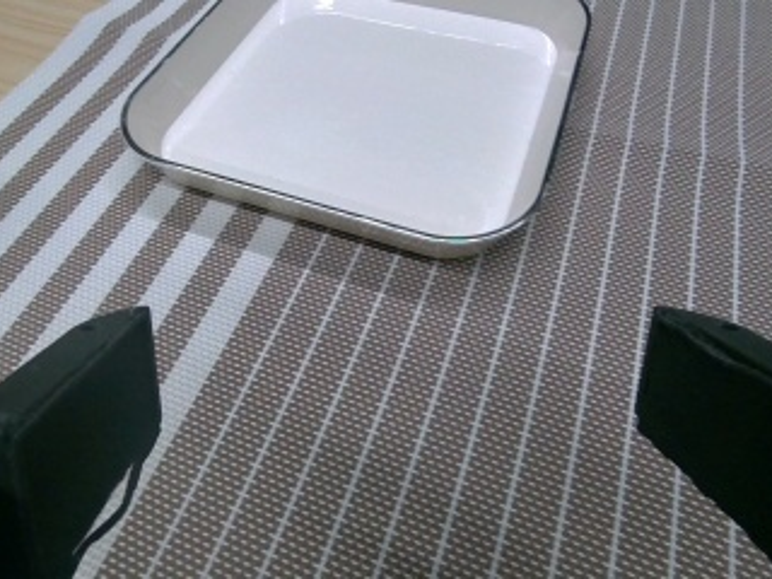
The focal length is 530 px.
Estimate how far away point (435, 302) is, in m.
0.163
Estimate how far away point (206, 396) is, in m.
0.149
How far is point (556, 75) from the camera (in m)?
0.212
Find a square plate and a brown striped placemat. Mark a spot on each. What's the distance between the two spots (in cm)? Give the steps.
Square plate: pixel (358, 114), depth ≈ 20.9 cm
Brown striped placemat: pixel (399, 440), depth ≈ 14.0 cm
Offset across the image ≈ 11.0 cm
Depth offset = 20.9 - 14.0 = 6.9 cm
Distance = sqrt(offset across the image^2 + depth offset^2) = sqrt(11.0^2 + 6.9^2) = 13.0 cm
